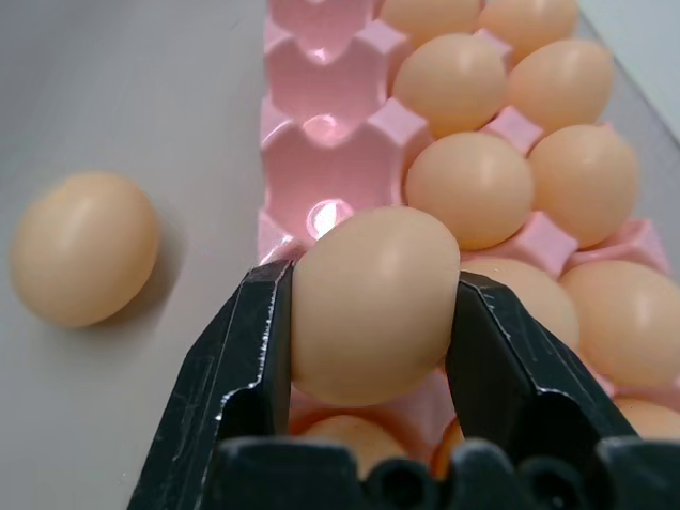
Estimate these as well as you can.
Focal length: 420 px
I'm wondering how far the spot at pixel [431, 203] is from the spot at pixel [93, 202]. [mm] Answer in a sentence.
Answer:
The direct distance between the spot at pixel [93, 202] and the spot at pixel [431, 203] works out to 102 mm.
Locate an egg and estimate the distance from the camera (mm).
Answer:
[372, 303], 81 mm
